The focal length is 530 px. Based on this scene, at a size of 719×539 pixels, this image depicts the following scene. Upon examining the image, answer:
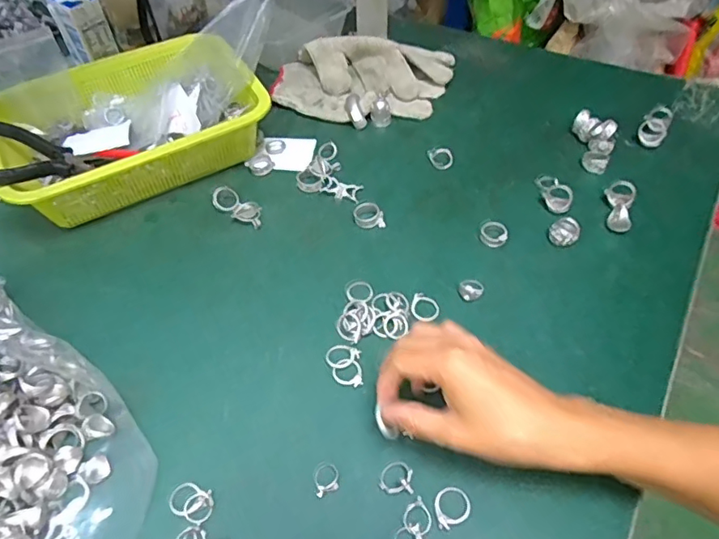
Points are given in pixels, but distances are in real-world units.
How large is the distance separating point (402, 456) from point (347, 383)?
70 mm

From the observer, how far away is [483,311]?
1.486ft

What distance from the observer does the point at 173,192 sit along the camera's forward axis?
21.87 inches

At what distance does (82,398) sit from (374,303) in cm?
24.0

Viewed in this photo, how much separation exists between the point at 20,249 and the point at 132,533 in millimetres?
300

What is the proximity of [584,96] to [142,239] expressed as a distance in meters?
0.519

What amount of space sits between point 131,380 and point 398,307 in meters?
0.225

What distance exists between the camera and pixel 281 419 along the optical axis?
39.6 cm

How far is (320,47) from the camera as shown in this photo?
65.0cm

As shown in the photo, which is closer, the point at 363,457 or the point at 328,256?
the point at 363,457

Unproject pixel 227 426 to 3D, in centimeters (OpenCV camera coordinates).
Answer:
(-10.0, 11.8, 39.5)

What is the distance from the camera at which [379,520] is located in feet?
1.151

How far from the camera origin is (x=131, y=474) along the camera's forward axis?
374 millimetres

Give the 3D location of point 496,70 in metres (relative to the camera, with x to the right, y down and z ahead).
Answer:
(0.177, -0.258, 0.690)

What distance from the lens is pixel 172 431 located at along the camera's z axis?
0.393m

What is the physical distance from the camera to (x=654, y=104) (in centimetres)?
60.4

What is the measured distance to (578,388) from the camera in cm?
41.0

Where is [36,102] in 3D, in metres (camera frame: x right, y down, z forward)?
(-0.351, -0.182, 0.567)

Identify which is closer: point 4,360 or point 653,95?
point 4,360

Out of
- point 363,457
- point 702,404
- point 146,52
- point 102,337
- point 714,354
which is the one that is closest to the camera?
point 363,457

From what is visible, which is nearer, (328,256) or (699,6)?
(328,256)

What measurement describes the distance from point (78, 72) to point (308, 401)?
46.4 cm

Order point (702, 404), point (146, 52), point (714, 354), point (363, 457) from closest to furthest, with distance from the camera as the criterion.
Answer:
point (363, 457), point (146, 52), point (702, 404), point (714, 354)
